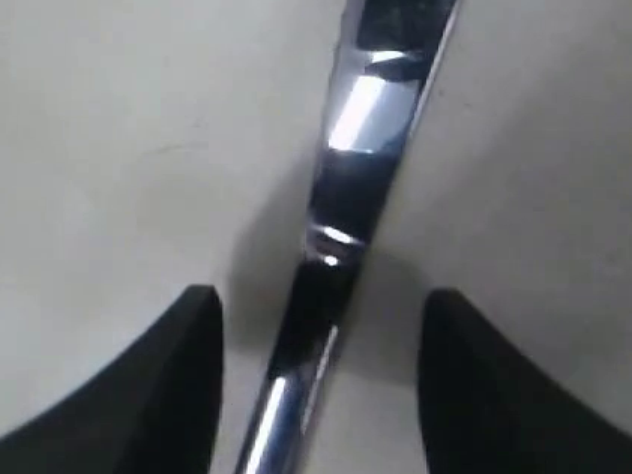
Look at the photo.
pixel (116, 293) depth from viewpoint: 13.9 cm.
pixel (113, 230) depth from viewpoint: 13.6 cm.
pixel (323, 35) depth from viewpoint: 11.9 cm.
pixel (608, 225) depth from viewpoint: 11.7 cm.
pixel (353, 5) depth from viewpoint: 11.6 cm.
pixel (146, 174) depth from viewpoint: 13.1 cm.
